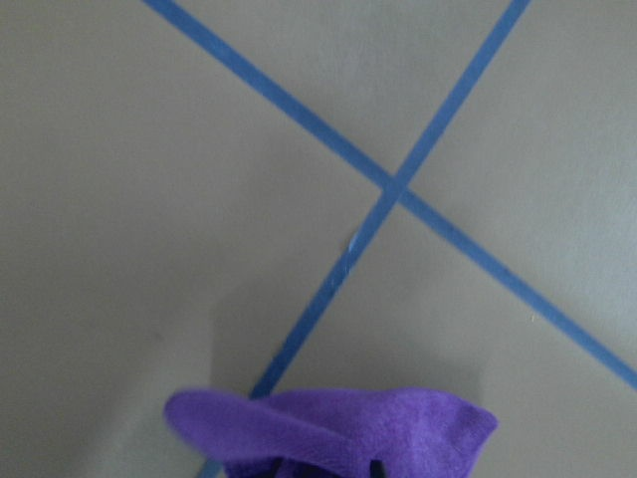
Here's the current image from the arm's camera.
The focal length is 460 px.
Which is closest to the camera between the spot at column 265, row 193 and the spot at column 593, row 229?
=> The spot at column 265, row 193.
Which is closest to the camera between the spot at column 621, row 126 and the spot at column 74, row 139?
=> The spot at column 74, row 139.
The spot at column 167, row 72: less than 100mm from camera? Return a boolean.
=> False
